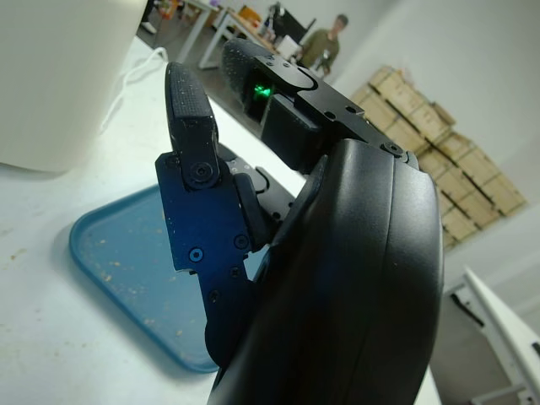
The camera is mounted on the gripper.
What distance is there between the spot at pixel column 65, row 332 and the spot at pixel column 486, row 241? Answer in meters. around 3.49 m
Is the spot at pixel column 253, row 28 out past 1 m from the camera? yes
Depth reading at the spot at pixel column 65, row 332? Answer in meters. around 0.16 m
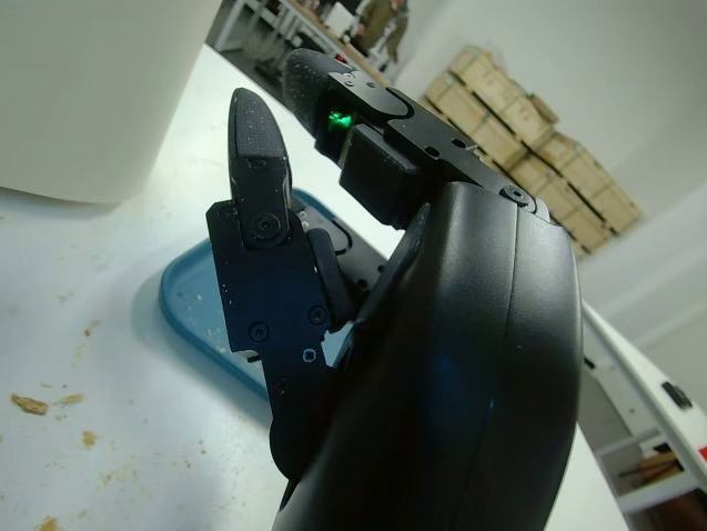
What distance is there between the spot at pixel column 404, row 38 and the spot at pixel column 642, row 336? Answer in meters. around 2.92 m
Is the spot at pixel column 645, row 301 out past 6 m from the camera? no
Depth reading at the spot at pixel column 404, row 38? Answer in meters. around 2.44 m
